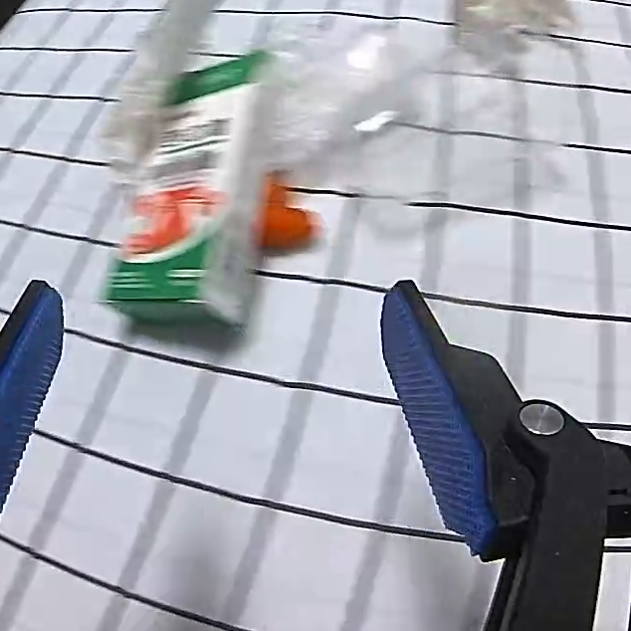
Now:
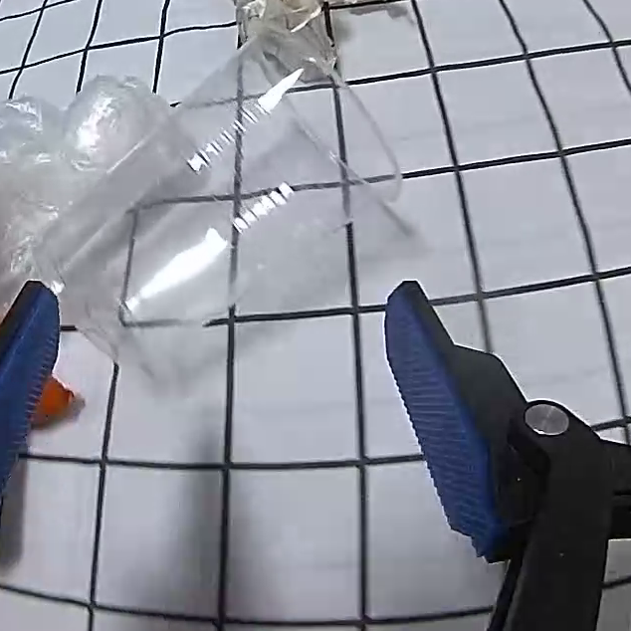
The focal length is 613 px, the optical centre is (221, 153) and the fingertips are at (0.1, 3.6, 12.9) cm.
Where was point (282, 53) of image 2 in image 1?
[485, 50]
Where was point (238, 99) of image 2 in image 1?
[452, 72]
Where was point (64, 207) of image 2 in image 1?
[334, 101]
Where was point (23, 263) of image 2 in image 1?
[299, 131]
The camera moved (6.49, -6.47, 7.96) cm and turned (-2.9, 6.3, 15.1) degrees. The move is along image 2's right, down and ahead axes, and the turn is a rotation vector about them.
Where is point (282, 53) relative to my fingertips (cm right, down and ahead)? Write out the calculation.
Match in image 1: (485, 50)
Lens distortion: too large to triangulate
Depth by eye ≈ 23.7 cm
Right of the camera = (x - centre x) · depth / focal length = (282 - 221) · 23.7 / 613 = 2.4 cm
Down from the camera = (y - centre y) · depth / focal length = (53 - 153) · 23.7 / 613 = -3.9 cm
From the fingertips = (right, down, depth) - fingertips = (2.4, -3.9, 23.7) - (0.1, 3.6, 12.9) = (2.3, -7.5, 10.8) cm
Would closing now pinch that exact spot? no
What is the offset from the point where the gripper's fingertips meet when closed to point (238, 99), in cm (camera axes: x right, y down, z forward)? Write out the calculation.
Match in image 1: (452, 72)
Lens distortion: too large to triangulate
Depth by eye ≈ 24.7 cm
Right of the camera = (x - centre x) · depth / focal length = (238 - 221) · 24.7 / 613 = 0.7 cm
Down from the camera = (y - centre y) · depth / focal length = (99 - 153) · 24.7 / 613 = -2.2 cm
From the fingertips = (right, down, depth) - fingertips = (0.7, -2.2, 24.7) - (0.1, 3.6, 12.9) = (0.6, -5.8, 11.8) cm
Would closing now pinch that exact spot? no
